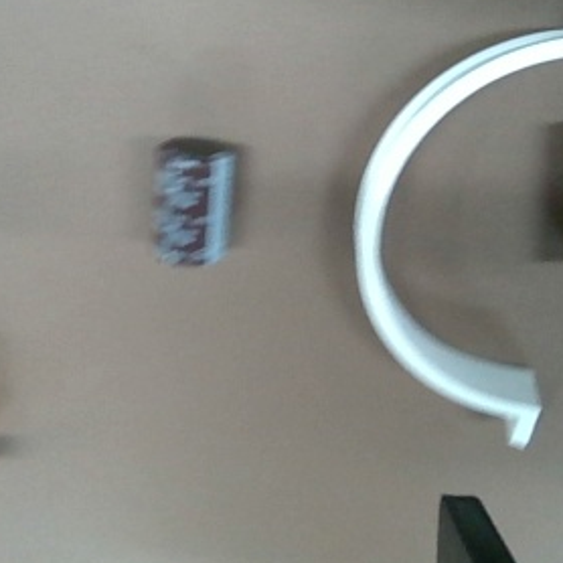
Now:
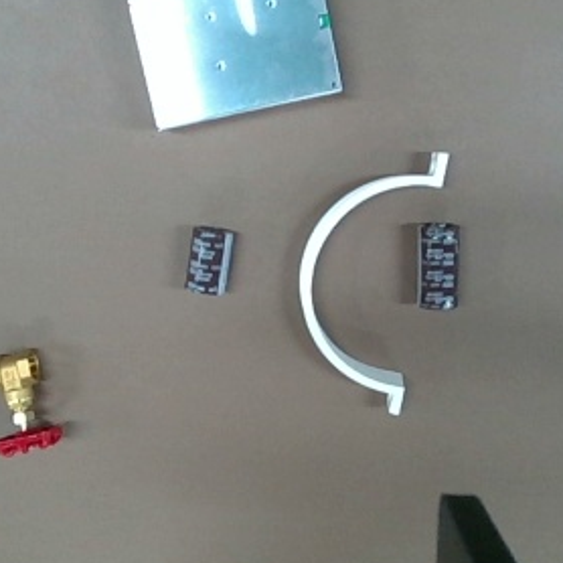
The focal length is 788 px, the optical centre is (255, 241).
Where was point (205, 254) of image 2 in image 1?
[183, 197]
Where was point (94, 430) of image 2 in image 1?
[40, 450]
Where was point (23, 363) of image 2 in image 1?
out of view
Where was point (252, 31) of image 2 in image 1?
out of view
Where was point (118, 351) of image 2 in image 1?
[60, 340]
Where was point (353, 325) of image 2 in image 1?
[453, 296]
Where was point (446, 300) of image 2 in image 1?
out of view
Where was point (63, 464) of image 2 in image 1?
[3, 493]
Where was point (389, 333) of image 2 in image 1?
[517, 311]
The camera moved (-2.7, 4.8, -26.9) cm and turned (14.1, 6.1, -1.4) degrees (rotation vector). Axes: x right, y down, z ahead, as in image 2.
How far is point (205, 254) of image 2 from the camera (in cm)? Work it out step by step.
Same point in image 1: (183, 197)
Lens distortion: small
Corrected for the turn = (183, 197) rotated by (-14.1, -6.1, 1.4) degrees = (94, 391)
Shift in y = 391 − 254 = 137 px
Pixels from centre = 391 − 241 = 150 px
Depth = (focal length × move down − pixels from centre × move ahead) ÷ shift = (788 × 4.8 − 150 × (-26.9)) ÷ 137 = (3782.4 − (-4035)) ÷ 137 = 7817.4 ÷ 137 = 57.1 cm
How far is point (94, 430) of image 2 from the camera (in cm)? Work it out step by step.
Same point in image 1: (40, 450)
Lens distortion: small
Corrected for the turn = (40, 450) rotated by (-14.1, -6.1, 1.4) degrees = (-91, 683)
Shift in y = 683 − 430 = 253 px
Pixels from centre = 683 − 241 = 442 px
Depth = (focal length × move down − pixels from centre × move ahead) ÷ shift = (788 × 4.8 − 442 × (-26.9)) ÷ 253 = (3782.4 − (-11889.8)) ÷ 253 = 15672.2 ÷ 253 = 61.9 cm
